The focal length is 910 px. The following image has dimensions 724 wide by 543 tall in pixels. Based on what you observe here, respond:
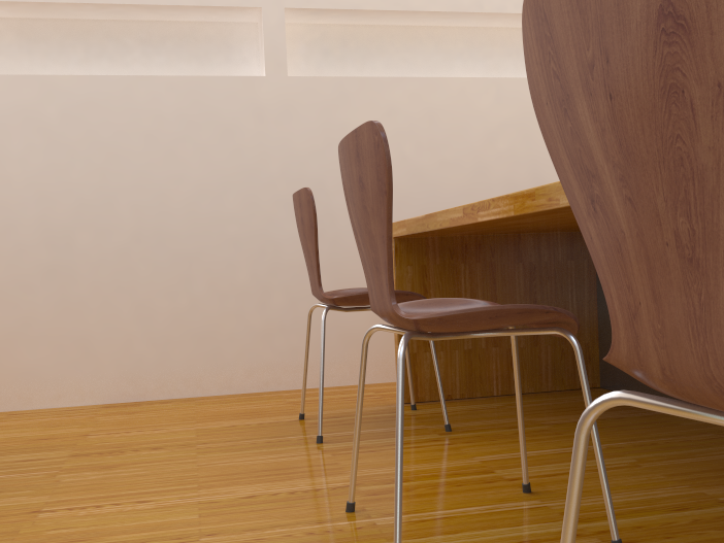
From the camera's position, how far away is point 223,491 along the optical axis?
1.96 metres

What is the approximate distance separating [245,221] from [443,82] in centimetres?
96

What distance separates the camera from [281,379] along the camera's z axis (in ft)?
11.7

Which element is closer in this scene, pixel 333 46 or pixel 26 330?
pixel 26 330

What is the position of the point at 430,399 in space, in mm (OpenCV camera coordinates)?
(231, 432, 3063)

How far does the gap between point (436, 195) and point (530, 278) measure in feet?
2.27

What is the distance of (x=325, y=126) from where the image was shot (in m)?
3.59

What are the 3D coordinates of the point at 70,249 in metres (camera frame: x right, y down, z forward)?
(-1.06, -0.08, 3.42)

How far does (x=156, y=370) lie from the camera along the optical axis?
3470 mm

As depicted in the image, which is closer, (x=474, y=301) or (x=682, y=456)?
(x=474, y=301)

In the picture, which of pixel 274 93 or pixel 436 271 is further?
pixel 274 93

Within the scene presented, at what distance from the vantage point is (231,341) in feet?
11.6

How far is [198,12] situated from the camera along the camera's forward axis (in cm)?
360

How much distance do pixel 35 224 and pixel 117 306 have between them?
0.41 m

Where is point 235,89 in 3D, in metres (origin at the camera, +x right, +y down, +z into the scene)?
(-0.48, -0.69, 3.53)

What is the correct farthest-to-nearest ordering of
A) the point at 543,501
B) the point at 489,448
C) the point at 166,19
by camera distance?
the point at 166,19
the point at 489,448
the point at 543,501

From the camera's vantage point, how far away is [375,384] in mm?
3581

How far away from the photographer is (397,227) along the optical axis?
2.96 m

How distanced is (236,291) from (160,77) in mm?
839

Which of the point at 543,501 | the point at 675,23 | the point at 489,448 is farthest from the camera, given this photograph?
the point at 489,448

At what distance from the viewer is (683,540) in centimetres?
145

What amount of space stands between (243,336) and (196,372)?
0.22 m

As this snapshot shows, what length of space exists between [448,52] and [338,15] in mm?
510
